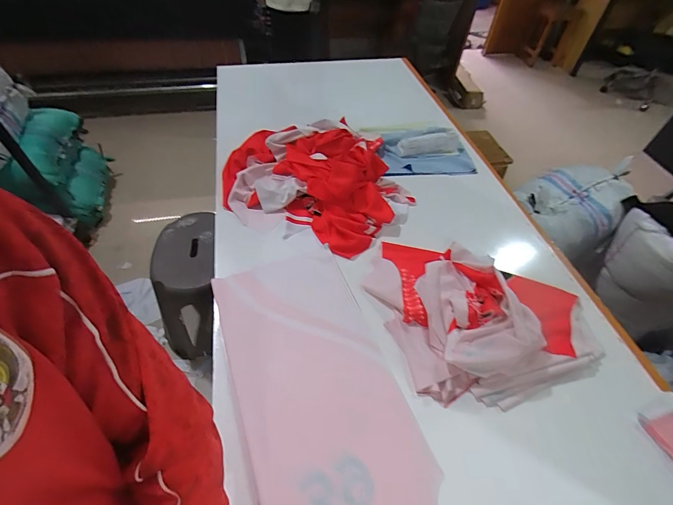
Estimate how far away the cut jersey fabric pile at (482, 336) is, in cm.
65.8
